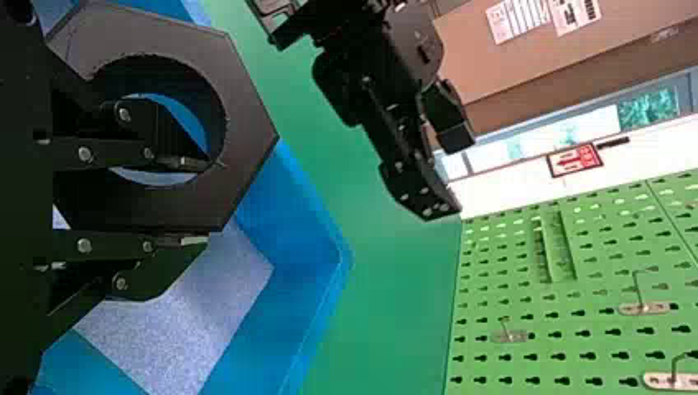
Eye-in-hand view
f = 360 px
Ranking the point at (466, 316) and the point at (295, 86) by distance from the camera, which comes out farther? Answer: The point at (466, 316).
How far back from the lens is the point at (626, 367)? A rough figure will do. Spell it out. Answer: Twenty-four inches.
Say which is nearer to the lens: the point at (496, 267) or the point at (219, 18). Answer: The point at (219, 18).
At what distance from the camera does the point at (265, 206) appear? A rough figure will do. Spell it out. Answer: Fourteen inches.
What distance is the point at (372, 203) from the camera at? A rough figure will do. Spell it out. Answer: Twenty-seven inches.
